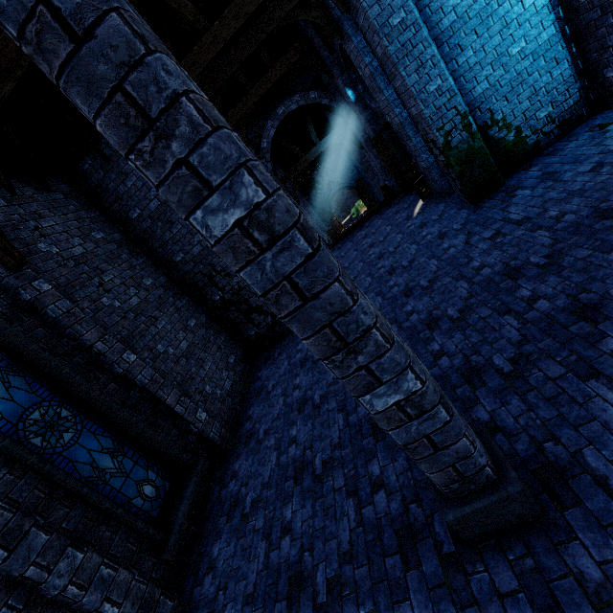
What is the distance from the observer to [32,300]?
5.31 m

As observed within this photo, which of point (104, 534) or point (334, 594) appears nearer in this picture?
point (334, 594)

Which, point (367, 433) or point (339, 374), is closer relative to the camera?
point (339, 374)

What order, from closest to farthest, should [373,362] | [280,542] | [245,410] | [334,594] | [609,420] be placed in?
[373,362] → [609,420] → [334,594] → [280,542] → [245,410]

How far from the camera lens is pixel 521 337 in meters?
4.04

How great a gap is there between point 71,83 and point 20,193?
706 centimetres

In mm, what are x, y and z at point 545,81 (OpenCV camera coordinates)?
(5433, -5107, 6969)

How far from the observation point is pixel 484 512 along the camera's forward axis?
2.54 meters

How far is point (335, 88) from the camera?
14023 millimetres

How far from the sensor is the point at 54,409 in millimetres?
4977

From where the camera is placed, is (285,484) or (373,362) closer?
(373,362)

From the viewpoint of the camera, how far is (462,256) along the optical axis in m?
6.50

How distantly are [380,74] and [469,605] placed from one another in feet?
34.3

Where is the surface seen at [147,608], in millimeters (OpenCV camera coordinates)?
(-2091, 3963, 4020)

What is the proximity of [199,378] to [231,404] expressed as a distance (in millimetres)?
1075

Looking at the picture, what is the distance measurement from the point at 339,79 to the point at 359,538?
13.8 meters

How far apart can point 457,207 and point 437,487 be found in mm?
7774

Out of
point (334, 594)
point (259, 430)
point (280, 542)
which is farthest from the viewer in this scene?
point (259, 430)

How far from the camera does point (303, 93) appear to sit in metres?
14.3

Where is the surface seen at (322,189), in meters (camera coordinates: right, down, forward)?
(1.28, -9.50, 24.81)

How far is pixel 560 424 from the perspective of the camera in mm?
3008

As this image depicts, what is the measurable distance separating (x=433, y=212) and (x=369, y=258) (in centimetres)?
235

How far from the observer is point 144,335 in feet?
22.4
